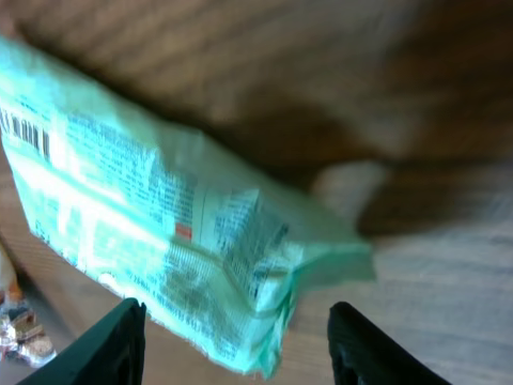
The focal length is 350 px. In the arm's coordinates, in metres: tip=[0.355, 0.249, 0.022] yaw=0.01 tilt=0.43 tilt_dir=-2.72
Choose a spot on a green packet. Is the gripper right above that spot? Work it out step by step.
Green packet: at (128, 191)
Going straight down, the gripper lands at: (279, 250)
Offset right in the picture ≈ -0.043 m
Offset up in the picture ≈ 0.023 m
Picture right, in the arm's axes = (cos(yaw), sin(yaw)) = (cos(0.01), sin(0.01)) = (1.000, 0.010)
Picture up, in the arm's axes = (-sin(yaw), cos(yaw)) = (-0.010, 1.000)
Move = offset right · picture right + offset up · picture up = -0.043 · (1.000, 0.010) + 0.023 · (-0.010, 1.000) = (-0.043, 0.023) m
Goal = tip + move = (0.355, 0.249) + (-0.043, 0.023) = (0.312, 0.272) m
Length of the move = √((-0.043)² + 0.023²) = 0.049 m
Lined up (within 0.02 m)? 0.049 ≥ 0.02, so no
